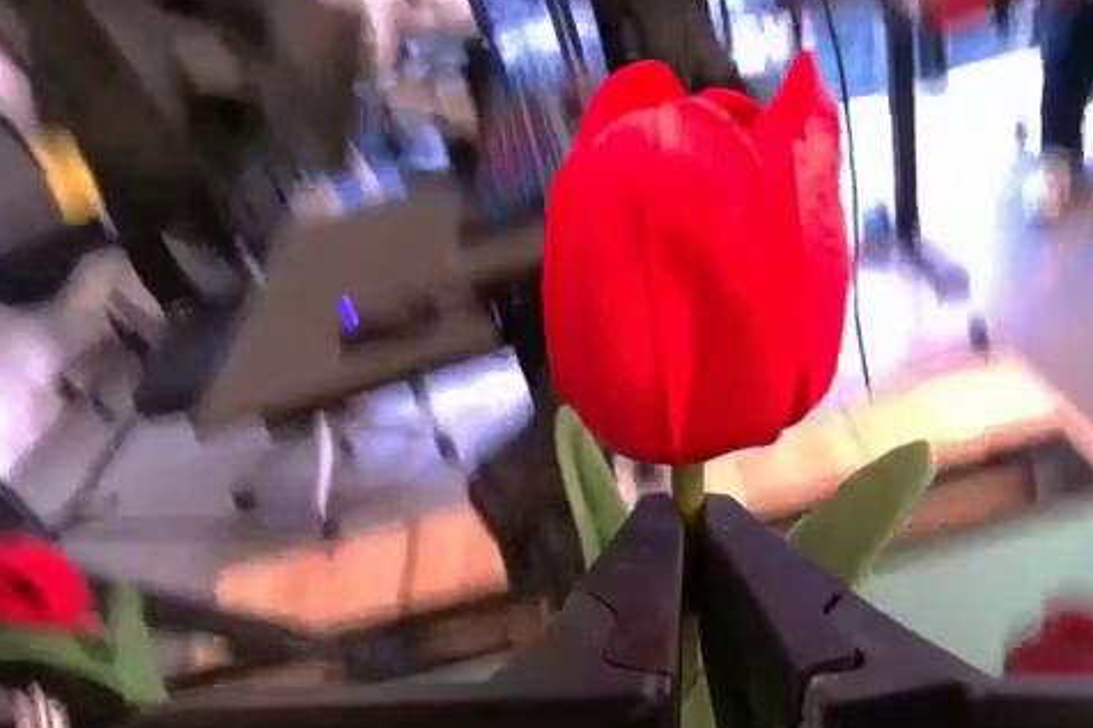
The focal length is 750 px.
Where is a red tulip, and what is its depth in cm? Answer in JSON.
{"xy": [24, 582], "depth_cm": 25.3}
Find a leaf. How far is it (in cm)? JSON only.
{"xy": [876, 492], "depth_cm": 13.5}
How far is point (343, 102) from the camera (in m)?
0.234
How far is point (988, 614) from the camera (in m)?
0.478
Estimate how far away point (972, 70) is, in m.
3.097
